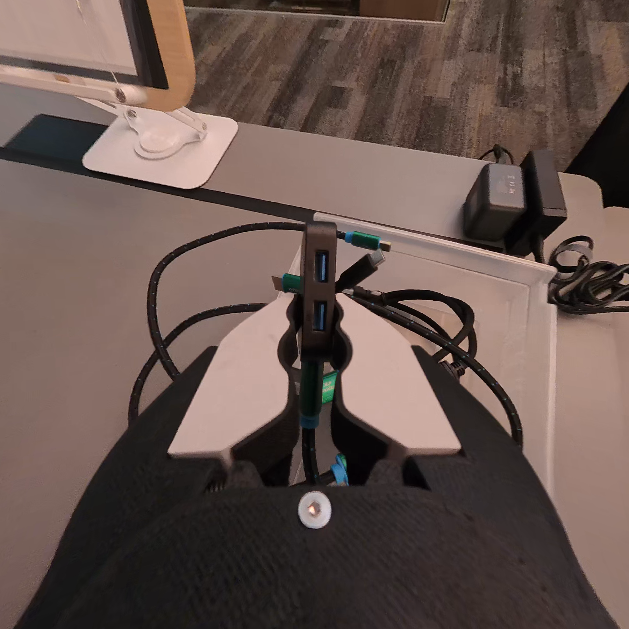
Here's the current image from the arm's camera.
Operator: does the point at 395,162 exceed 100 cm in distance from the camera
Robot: No
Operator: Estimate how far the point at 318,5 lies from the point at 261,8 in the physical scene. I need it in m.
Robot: They're about 0.453 m apart.
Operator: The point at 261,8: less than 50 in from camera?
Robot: No
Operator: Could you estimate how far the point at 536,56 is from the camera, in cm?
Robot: The camera is 168.4 cm from the point at 536,56.
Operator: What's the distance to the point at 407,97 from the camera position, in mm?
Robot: Its depth is about 1611 mm.
